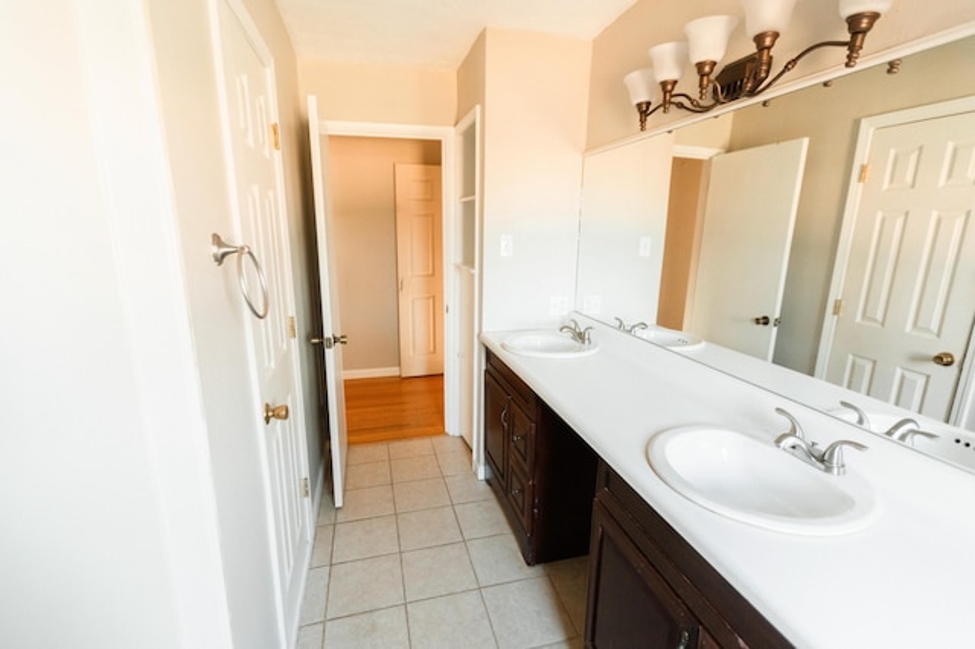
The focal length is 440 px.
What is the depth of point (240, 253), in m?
0.979
